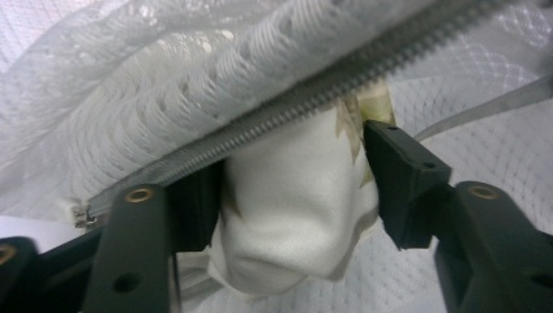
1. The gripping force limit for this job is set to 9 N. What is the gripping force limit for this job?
9 N
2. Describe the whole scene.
A black two-jawed gripper is around a bunched piece of white fabric with some brownish-yellow pattern near its top. Translucent white mesh with a grey zipper runs across the view above the jaws. More of the pale mesh fills the background.
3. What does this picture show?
It shows black gripper jaws around a folded piece of white fabric, next to white mesh with a grey zipper.
4. Roughly how much farther back than the point at [391, 192] is the point at [470, 137]?
8 cm.
5. What's the camera depth reading for the point located at [294, 202]?
7 cm.
6. Depth comparison between the point at [545, 150] and the point at [249, 240]: which is farther?
The point at [545, 150].
